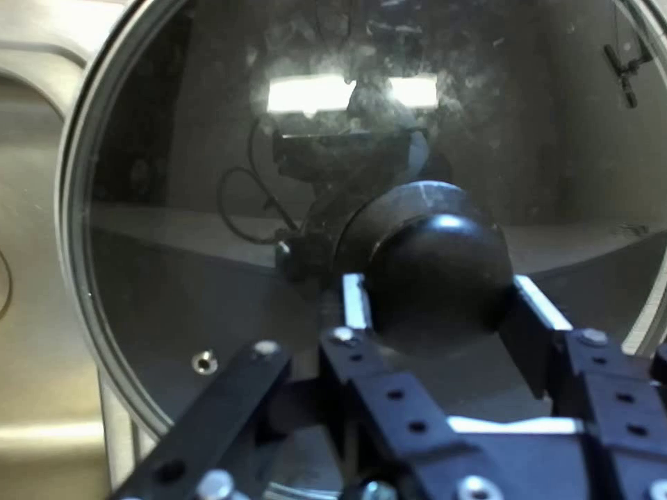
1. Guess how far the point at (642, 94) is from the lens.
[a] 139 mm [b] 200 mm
[b]
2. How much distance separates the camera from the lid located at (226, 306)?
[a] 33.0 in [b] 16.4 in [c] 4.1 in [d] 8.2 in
[d]
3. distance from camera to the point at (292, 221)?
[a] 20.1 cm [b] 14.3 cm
[a]
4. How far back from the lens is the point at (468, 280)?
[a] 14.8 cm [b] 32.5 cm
[a]
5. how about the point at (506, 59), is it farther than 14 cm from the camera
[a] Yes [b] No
[a]
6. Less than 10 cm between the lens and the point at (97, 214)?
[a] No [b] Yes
[a]
